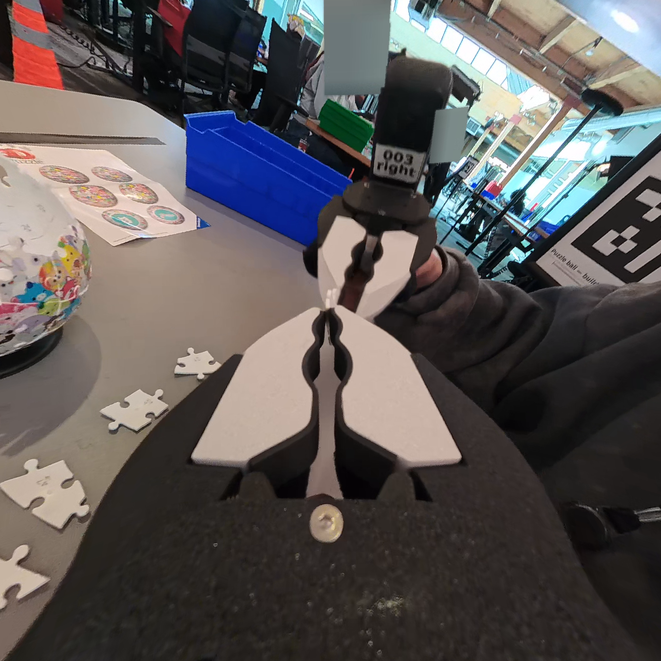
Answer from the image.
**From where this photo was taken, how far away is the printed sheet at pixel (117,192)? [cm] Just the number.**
37.3

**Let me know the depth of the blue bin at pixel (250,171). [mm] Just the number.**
440

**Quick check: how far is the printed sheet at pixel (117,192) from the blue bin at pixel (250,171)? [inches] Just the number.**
7.3

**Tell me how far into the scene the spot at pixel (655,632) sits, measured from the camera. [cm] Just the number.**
17.5

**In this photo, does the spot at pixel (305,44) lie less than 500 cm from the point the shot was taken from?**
Yep

